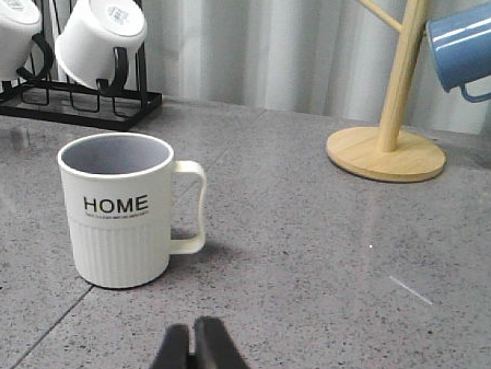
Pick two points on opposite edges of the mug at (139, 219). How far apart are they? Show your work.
True size ≈ 11.4 cm
Edge pixels: (125, 133), (150, 281)
Apparent size = √((150 - 125)² + (281 - 133)²) = 150 px
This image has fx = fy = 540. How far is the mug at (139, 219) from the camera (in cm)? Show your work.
Distance = focal length × true size / apparent size = 540 × 11.4 / 150 = 41.0 cm
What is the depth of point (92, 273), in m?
0.400
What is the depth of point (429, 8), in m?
0.527
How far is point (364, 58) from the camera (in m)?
0.722
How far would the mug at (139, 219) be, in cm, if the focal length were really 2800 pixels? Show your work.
Distance = focal length × true size / apparent size = 2800 × 11.4 / 150 = 212.8 cm
